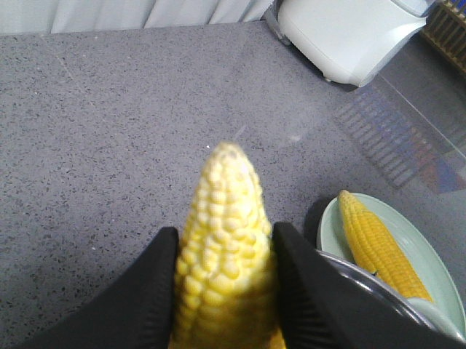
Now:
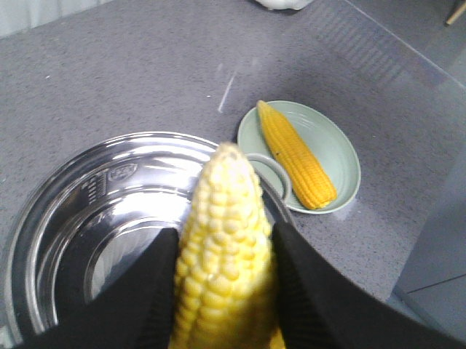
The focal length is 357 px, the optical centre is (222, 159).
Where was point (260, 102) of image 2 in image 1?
[344, 192]
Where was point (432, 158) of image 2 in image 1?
out of view
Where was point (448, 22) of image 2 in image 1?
out of view
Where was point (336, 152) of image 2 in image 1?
[428, 277]
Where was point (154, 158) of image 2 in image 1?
hidden
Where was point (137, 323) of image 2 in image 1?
on the gripper
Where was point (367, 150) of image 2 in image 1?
[452, 277]
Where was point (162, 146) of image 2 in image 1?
hidden
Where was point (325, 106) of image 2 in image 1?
[398, 208]
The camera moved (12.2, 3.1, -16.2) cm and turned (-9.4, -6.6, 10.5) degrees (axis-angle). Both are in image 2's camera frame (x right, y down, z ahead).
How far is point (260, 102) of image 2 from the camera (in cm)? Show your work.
In image 1: (344, 192)
Lens distortion: small
Corrected for the turn = (344, 192) rotated by (9.4, 6.6, -10.5) degrees = (391, 106)
Parallax in x = 391 − 260 = 131 px
Pixels from centre = 391 − 222 = 169 px
Depth = (focal length × move right − pixels from centre × move ahead) ÷ parallax = (357 × 12.2 − 169 × (-16.2)) ÷ 131 = (4355.4 − (-2737.8)) ÷ 131 = 7093.2 ÷ 131 = 54.1 cm
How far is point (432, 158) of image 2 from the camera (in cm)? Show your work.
In image 1: out of view, so can't triangulate
Estimated depth ≈ 63.8 cm
